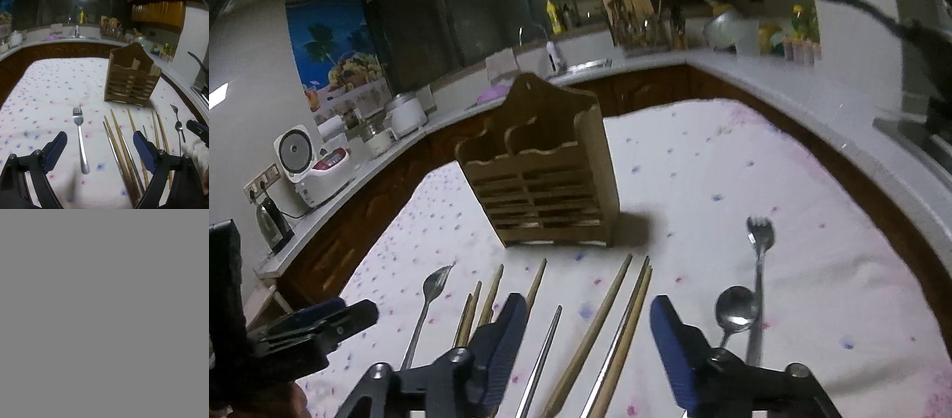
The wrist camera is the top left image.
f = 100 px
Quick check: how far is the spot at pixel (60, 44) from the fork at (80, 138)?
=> 1.243 m
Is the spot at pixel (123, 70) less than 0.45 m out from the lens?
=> yes
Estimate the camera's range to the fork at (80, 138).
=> 0.197 m
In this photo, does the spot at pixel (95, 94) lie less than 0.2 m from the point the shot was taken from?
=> no
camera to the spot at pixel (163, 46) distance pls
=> 0.976 m
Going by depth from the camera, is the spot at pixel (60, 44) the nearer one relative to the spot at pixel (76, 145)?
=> no
